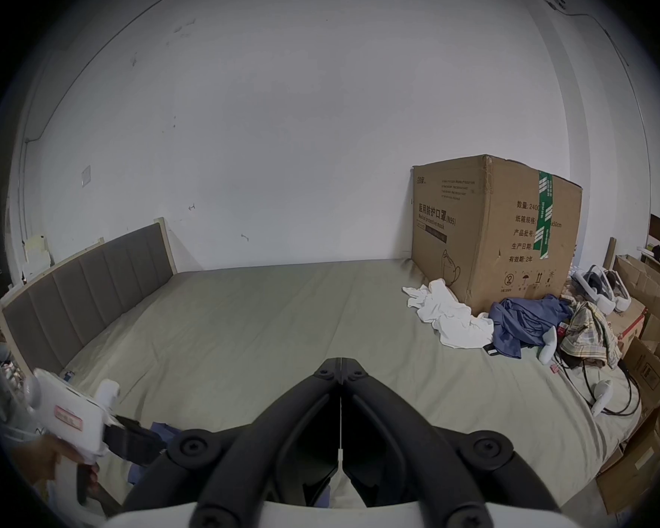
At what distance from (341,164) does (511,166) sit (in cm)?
77.0

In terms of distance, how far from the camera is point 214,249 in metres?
1.172

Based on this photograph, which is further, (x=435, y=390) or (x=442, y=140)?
(x=442, y=140)

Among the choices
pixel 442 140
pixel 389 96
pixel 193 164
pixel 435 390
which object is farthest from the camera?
pixel 193 164

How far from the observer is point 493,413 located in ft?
0.870

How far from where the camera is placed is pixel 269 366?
0.471m

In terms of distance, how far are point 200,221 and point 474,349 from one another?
1417 mm

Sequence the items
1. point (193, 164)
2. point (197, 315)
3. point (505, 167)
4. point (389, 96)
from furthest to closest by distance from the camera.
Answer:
point (193, 164) > point (389, 96) > point (197, 315) > point (505, 167)

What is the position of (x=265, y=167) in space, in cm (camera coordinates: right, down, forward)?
(-33.5, -50.1, 100.4)

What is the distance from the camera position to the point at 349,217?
1.085 metres

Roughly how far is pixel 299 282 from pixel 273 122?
819 millimetres

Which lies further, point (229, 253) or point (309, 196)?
point (229, 253)

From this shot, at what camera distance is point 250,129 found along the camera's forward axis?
3.049 feet

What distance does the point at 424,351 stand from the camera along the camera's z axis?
1.548 ft

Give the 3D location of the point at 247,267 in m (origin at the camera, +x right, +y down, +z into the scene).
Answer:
(-0.474, 0.015, 1.163)

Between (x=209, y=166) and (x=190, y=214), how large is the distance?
30.8cm

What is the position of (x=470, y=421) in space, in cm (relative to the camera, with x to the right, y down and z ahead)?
(26.4, 29.7, 26.8)

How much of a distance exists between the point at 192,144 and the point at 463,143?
1522 mm

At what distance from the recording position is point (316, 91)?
85.0 centimetres

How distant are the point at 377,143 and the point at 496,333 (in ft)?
3.148

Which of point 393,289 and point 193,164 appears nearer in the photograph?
point 393,289

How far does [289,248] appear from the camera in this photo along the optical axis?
1155mm

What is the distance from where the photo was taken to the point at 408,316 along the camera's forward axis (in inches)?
24.48
